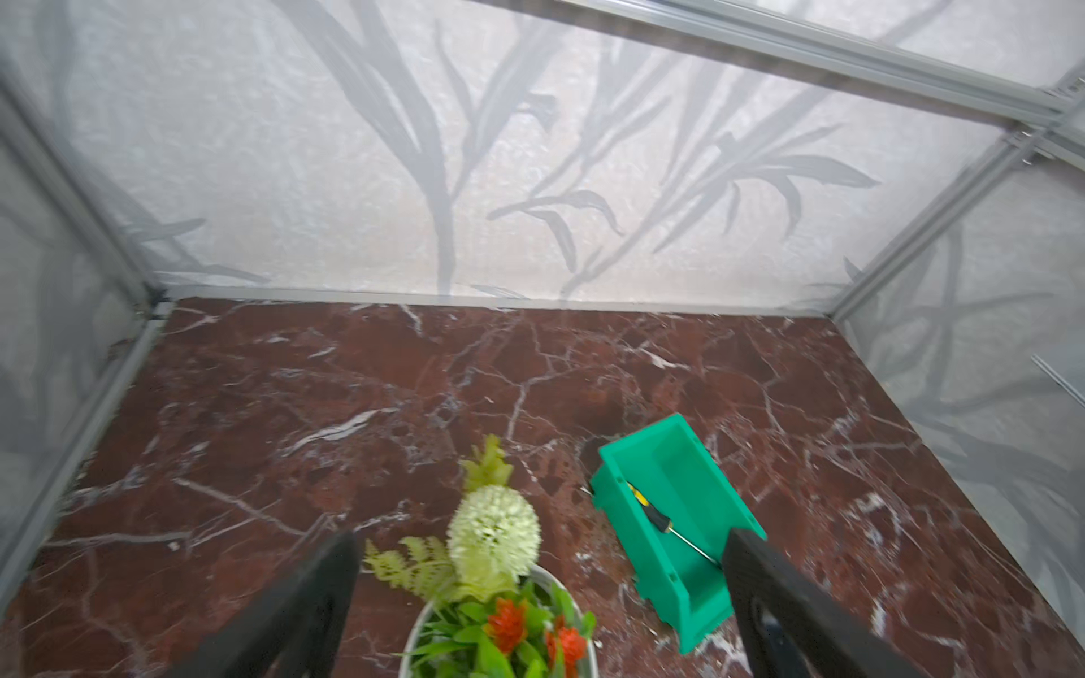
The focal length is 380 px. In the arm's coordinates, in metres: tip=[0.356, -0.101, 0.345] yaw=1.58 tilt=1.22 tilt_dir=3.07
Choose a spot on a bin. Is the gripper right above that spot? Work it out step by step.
Bin: at (617, 504)
Where the gripper would land: (481, 638)
Error right in the image: about 0.150 m
Error up in the image: about 0.128 m
Image right, in the arm's axes = (cos(yaw), sin(yaw)) = (cos(1.58), sin(1.58)) = (-0.009, 1.000)
Image up, in the arm's axes = (-sin(yaw), cos(yaw)) = (-1.000, -0.009)
Move = error right * image right + error up * image up = 0.150 * (-0.009, 1.000) + 0.128 * (-1.000, -0.009) = (-0.129, 0.149) m
Target = tip + move = (0.356, -0.101) + (-0.129, 0.149) = (0.227, 0.048) m
Distance to move = sqrt((-0.129)^2 + 0.149^2) = 0.197 m
Lined up (within 0.02 m)? 0.197 >= 0.02, so no
